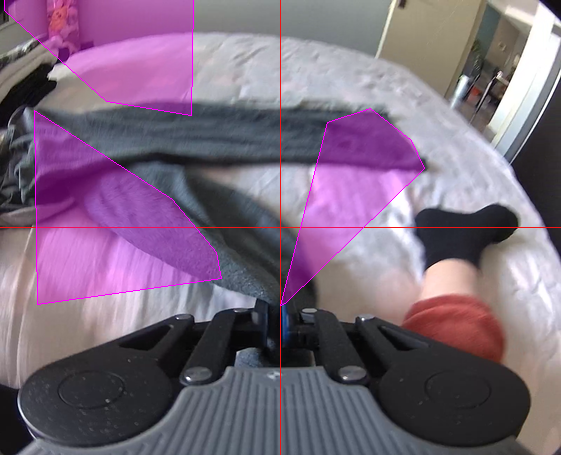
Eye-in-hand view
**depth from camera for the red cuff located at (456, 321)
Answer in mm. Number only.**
163

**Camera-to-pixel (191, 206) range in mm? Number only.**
223

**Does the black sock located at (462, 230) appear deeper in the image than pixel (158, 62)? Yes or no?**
no

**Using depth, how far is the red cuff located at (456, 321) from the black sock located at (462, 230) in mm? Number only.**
175

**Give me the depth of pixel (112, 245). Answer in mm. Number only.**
242

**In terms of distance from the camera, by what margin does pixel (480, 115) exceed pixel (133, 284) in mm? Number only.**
2416

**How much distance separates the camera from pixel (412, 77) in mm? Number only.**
897

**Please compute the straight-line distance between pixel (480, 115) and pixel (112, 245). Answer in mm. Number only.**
4321

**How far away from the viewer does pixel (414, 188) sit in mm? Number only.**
379

